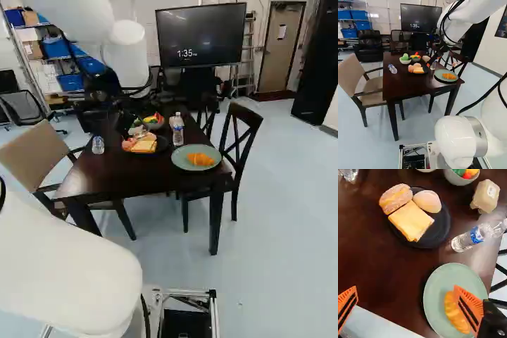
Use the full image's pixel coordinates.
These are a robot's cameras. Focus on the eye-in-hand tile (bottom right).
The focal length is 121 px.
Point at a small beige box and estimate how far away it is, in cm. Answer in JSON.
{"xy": [485, 197], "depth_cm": 48.0}
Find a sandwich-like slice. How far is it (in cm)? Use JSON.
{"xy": [411, 220], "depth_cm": 40.4}
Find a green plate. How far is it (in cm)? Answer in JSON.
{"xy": [436, 292], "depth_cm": 41.0}
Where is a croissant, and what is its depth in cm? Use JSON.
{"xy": [456, 312], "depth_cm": 37.9}
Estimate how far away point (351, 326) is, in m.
0.958
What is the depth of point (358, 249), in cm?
37.8
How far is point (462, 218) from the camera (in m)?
0.512
